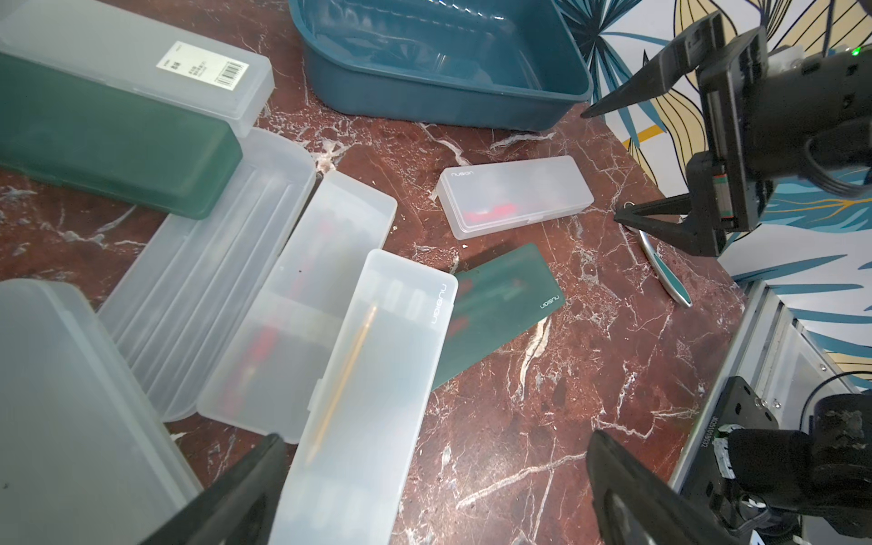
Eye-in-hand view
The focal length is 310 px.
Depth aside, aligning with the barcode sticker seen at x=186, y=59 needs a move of 19.8 cm left and 11.9 cm up.
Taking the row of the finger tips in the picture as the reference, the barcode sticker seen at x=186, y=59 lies above it.
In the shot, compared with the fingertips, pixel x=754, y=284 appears higher.
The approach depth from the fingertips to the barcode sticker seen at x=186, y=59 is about 22.6 cm.
